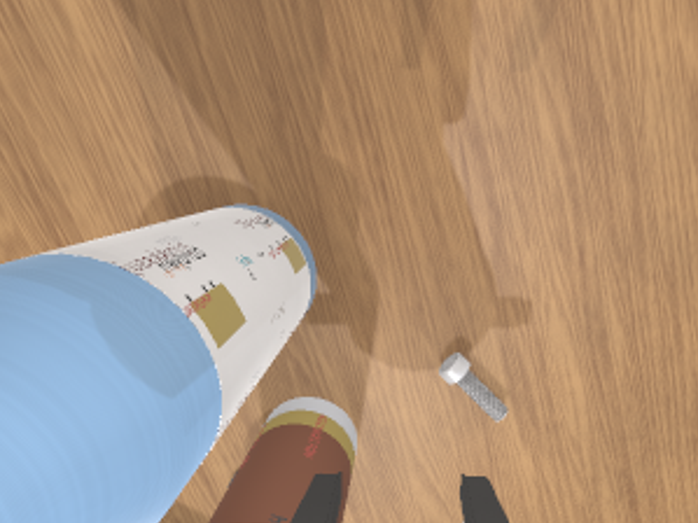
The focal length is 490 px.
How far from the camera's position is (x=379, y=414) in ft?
0.85

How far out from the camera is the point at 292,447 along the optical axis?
216 millimetres

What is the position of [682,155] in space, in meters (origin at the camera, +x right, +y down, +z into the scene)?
(0.152, -0.047, 0.216)

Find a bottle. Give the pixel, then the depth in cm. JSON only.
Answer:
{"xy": [26, 423], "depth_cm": 8.4}

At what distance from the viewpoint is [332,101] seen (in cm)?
23.3

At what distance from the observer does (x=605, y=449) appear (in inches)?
9.72

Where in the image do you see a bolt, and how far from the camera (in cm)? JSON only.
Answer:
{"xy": [472, 384], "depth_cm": 23.8}

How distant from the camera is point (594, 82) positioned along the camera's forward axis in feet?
0.71

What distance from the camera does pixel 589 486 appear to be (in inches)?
9.94

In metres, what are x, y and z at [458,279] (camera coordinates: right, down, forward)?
(0.056, 0.010, 0.240)

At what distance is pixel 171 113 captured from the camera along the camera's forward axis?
0.24 m

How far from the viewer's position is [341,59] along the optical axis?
22.9cm
